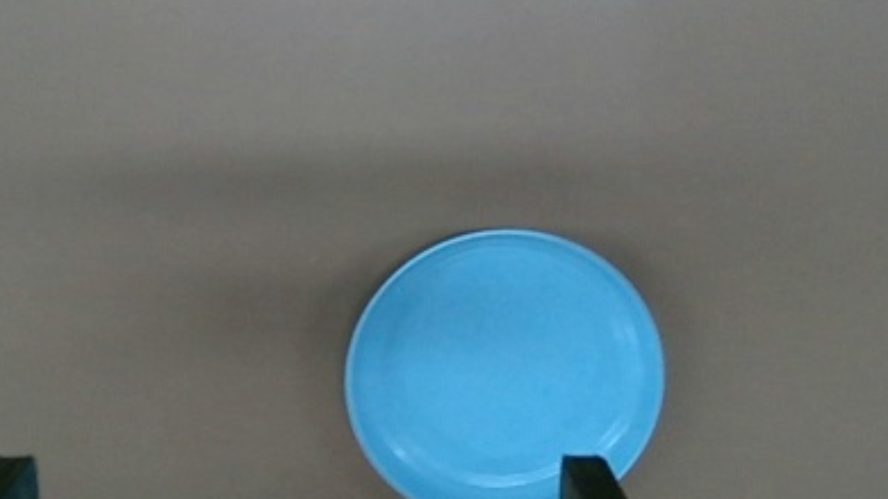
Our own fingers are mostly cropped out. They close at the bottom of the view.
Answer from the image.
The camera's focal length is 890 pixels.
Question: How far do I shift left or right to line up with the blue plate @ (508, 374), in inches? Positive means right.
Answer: +4.2

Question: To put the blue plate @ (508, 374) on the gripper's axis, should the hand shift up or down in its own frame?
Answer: down

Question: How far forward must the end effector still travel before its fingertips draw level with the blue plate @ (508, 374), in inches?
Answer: 15.6

